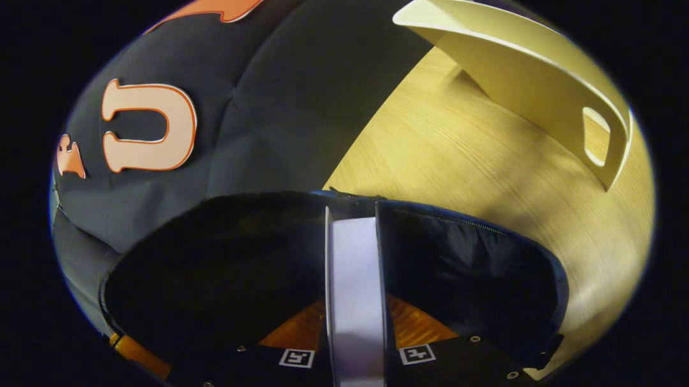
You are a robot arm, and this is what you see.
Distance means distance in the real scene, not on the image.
Operator: Tell me how far it is between pixel [233, 166] and pixel [190, 178].
Robot: Roughly 13.2 centimeters
Operator: pixel [430, 118] or pixel [310, 102] nearer to camera
Robot: Pixel [430, 118]
Operator: quick check: pixel [375, 70] or pixel [462, 120] closer to cam?
Robot: Pixel [462, 120]
Operator: Could you estimate how far pixel [221, 165] is from the camera?
Robot: Roughly 41.9 centimeters
Operator: How far is pixel [221, 165] away from pixel [310, 102]?
Robot: Roughly 26.4 centimeters
Operator: the depth at pixel [190, 178]?
Robot: Roughly 40.9 centimeters
